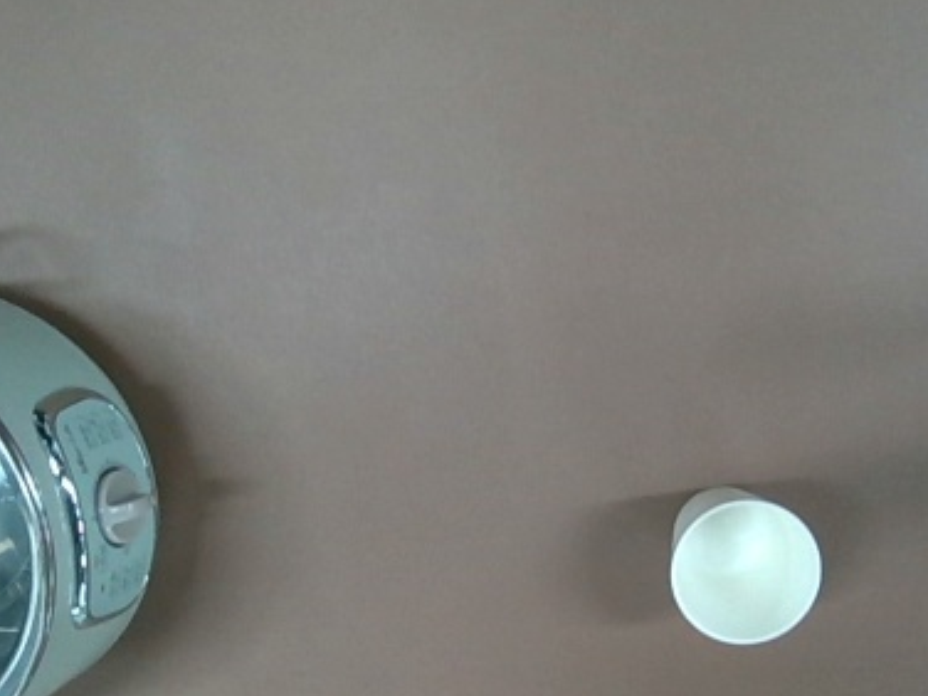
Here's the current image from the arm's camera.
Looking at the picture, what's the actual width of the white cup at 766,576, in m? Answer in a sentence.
The physical width of the white cup at 766,576 comes out to 0.08 m.

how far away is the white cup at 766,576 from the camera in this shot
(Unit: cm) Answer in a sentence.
The white cup at 766,576 lies at roughly 52 cm from the camera.

